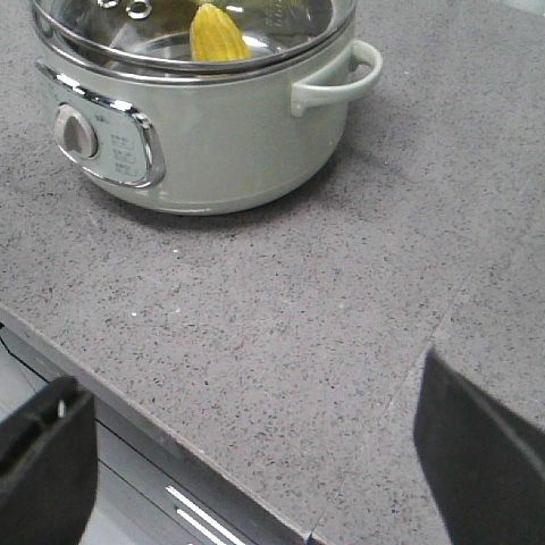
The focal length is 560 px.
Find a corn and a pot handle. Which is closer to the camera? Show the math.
Corn: at (216, 36), depth ≈ 45.2 cm
Pot handle: at (309, 93), depth ≈ 35.8 cm
Depths: 35.8 < 45.2
Closer to the camera: pot handle
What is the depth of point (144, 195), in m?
0.415
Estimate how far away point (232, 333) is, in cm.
38.3
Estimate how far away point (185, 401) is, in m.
0.352
